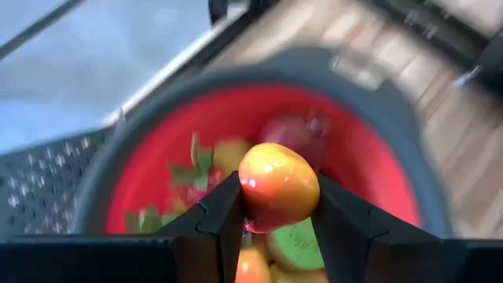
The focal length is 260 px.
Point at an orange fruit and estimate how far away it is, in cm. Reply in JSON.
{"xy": [278, 179], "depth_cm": 8.7}
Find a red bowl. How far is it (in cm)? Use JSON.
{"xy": [222, 106], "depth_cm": 17.2}
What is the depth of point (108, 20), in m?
1.38
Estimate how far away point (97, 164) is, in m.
0.14
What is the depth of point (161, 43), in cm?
135.0
